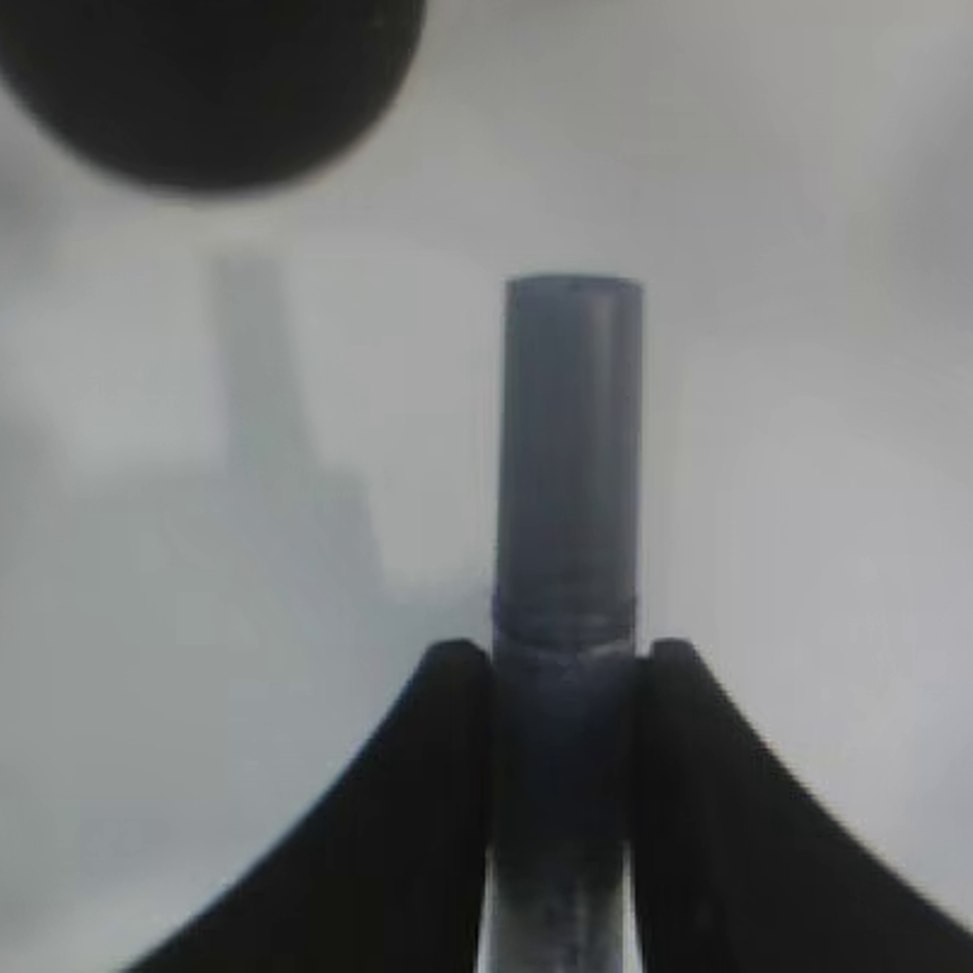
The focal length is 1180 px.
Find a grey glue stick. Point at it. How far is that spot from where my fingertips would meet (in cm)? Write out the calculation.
Where the fingertips would meet: pixel (561, 725), depth ≈ 12.0 cm
Grey glue stick: pixel (566, 476), depth ≈ 10.4 cm
Ahead = object depth − fingertip depth = 10.4 − 12.0 = -1.6 cm
Right of the fingertips ≈ 0.0 cm
Down from the fingertips ≈ -2.6 cm
Straight-line distance = √(ahead² + right² + down²) = √((-1.6)² + 0.0² + (-2.6)²) = 3.1 cm
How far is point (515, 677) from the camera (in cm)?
10.6
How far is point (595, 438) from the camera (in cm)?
10.4
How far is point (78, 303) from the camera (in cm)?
20.2
